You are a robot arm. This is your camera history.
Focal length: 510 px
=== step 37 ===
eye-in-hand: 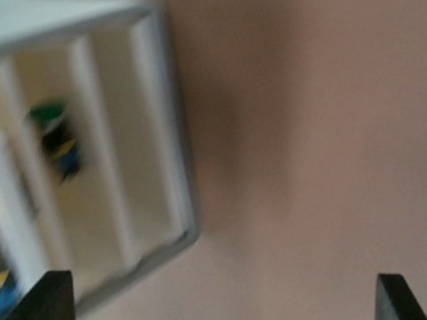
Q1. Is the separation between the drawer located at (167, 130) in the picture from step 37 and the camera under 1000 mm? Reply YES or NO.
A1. YES

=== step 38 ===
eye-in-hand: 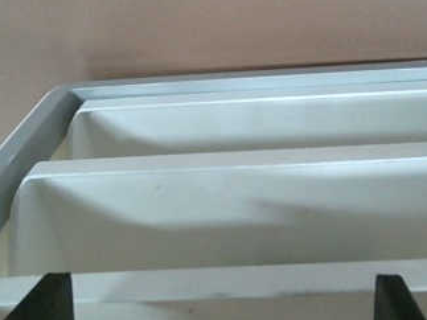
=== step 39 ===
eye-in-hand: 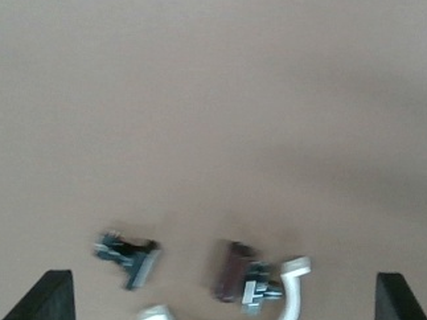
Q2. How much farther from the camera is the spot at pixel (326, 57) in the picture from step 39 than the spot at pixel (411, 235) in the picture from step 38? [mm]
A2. 272 mm

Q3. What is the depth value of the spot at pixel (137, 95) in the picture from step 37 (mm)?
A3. 537 mm

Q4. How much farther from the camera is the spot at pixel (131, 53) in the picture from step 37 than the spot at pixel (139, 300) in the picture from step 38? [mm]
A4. 337 mm

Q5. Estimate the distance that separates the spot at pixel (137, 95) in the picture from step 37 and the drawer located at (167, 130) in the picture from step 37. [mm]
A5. 48 mm

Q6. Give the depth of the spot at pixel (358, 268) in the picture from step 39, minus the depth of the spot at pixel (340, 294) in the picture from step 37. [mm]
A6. 134 mm

